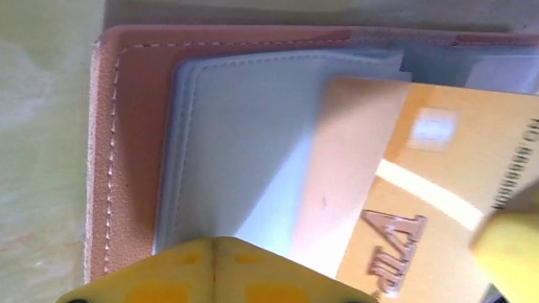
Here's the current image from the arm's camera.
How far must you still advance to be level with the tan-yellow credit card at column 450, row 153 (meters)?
0.012 m.
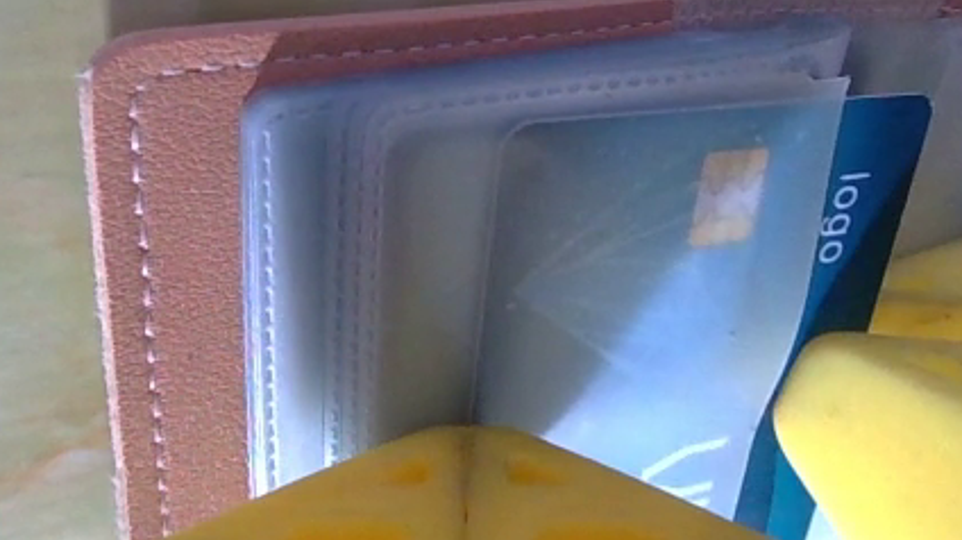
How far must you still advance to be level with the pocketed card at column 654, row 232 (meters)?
0.007 m.
